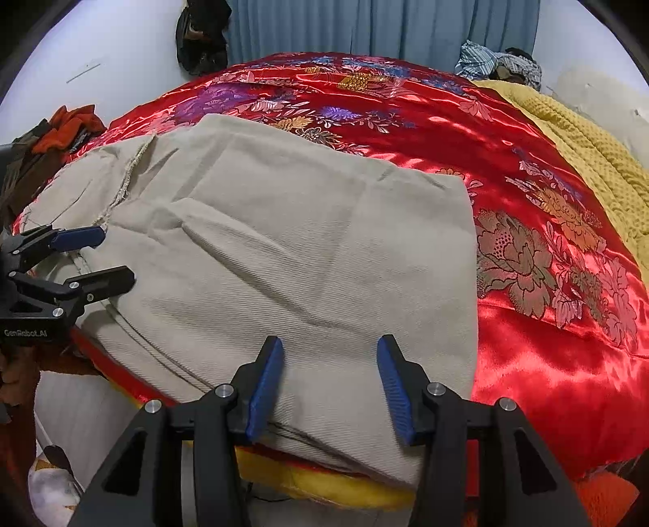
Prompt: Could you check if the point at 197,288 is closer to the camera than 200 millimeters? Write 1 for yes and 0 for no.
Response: 1

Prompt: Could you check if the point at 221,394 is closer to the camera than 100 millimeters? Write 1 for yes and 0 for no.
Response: 1

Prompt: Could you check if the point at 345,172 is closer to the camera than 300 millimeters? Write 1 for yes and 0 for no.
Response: 1

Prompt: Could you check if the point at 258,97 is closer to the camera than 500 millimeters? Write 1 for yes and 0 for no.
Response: 1

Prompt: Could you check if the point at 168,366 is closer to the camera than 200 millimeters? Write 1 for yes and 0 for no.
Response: 1

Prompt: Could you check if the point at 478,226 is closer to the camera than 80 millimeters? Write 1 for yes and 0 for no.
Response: 0

